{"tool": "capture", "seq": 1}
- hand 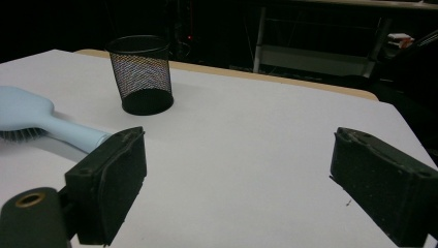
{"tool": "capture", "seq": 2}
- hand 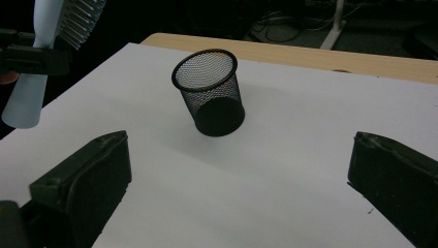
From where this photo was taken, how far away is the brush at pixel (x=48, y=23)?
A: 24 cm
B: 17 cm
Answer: B
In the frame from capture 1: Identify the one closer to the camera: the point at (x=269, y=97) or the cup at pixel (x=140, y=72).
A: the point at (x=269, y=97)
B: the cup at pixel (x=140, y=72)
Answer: B
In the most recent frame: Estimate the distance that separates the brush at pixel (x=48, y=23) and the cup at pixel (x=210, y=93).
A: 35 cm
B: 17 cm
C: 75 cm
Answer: B
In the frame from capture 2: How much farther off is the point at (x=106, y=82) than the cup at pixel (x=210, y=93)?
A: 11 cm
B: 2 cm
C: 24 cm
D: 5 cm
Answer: C
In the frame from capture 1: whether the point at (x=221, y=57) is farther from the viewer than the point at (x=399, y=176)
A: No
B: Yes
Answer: B
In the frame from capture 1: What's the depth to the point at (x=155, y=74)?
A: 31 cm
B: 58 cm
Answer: A
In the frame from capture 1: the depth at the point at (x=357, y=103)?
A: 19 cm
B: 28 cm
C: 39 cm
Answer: C
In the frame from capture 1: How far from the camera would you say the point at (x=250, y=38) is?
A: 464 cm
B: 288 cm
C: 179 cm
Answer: C
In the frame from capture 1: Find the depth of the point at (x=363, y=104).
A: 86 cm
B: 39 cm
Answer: B
